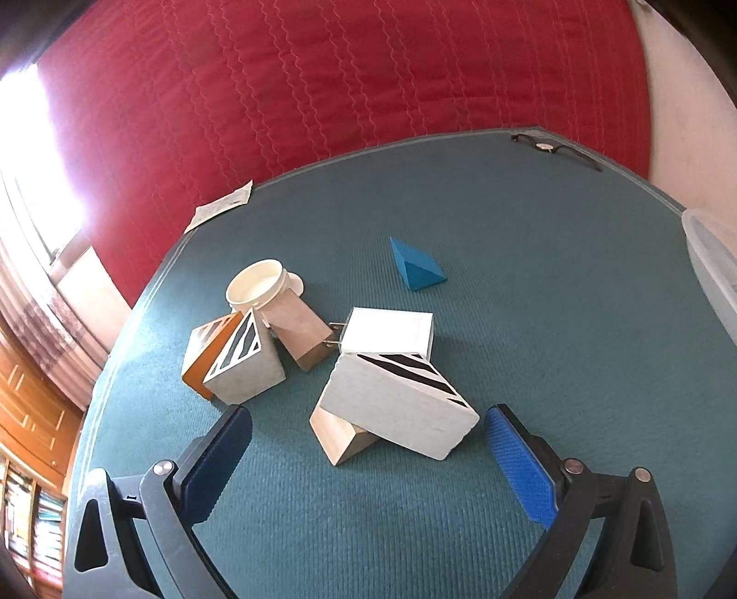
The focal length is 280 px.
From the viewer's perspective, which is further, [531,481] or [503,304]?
[503,304]

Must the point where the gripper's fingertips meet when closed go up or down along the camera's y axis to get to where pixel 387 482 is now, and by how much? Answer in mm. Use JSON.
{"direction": "down", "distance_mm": 35}

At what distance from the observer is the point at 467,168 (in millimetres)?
314

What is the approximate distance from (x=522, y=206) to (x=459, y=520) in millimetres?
262

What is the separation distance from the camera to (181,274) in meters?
0.315

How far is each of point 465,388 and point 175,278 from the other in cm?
36.9

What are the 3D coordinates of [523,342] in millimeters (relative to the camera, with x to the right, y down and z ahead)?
(84, 10, 141)

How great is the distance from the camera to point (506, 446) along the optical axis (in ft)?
0.289

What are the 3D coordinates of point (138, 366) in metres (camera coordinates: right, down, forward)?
(-0.232, 0.041, 0.213)

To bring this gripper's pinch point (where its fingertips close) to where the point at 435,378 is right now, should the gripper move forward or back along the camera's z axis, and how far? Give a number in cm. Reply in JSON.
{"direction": "back", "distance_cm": 1.9}

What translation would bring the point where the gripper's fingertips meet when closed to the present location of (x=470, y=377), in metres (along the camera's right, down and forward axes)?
(0.051, -0.008, 0.007)

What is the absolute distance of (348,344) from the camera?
5.55 inches

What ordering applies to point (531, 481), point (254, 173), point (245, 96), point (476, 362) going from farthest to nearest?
point (254, 173) → point (245, 96) → point (476, 362) → point (531, 481)

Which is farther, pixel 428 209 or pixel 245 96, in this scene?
pixel 245 96

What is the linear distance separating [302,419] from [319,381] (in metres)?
0.025

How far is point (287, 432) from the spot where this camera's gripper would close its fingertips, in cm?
5.0

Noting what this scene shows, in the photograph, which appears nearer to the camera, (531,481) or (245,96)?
(531,481)

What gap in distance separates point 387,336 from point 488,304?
7.1 cm

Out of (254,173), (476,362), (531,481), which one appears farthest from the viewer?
(254,173)

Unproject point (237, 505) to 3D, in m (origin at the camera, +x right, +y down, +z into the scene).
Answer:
(-0.069, 0.094, 0.115)

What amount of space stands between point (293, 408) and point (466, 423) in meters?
0.093

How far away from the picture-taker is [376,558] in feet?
0.294

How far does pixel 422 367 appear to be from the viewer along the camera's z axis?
0.116 metres

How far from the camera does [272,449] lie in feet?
0.440

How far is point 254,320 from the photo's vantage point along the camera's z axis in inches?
6.21

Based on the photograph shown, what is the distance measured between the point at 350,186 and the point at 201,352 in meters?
0.287

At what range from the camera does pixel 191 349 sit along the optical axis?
0.157m
